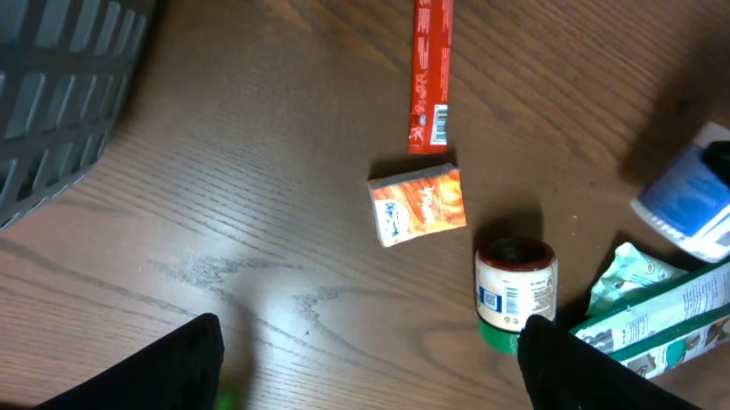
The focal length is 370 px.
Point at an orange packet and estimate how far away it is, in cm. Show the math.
Location: (416, 198)
Opposite edges: (376, 214), (461, 196)
Size in pixels = √((461 - 376)² + (214 - 196)²) = 87 px
True size ≈ 7.0 cm
Distance = focal length · true size / size in pixels = 370 · 7.0 / 87 = 29.8 cm
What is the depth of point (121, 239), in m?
0.295
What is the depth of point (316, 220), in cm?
31.8
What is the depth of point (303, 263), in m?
0.327
